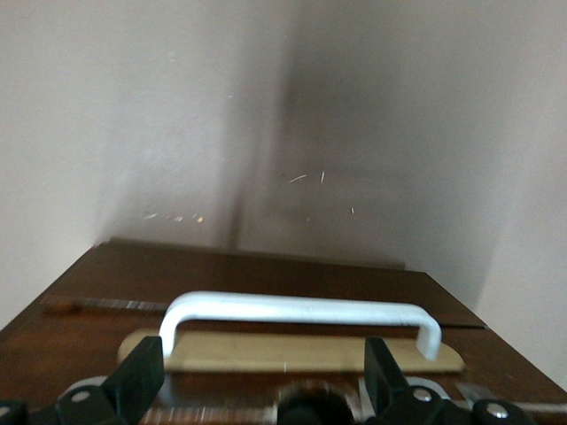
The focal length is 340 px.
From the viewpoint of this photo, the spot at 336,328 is 23.2 cm away.
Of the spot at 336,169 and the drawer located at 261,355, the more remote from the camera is the spot at 336,169.
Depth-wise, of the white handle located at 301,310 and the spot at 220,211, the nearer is the white handle located at 301,310.
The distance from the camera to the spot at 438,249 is 37.7 cm.
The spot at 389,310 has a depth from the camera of 21.7 cm.
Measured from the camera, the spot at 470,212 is 37.0 cm away.
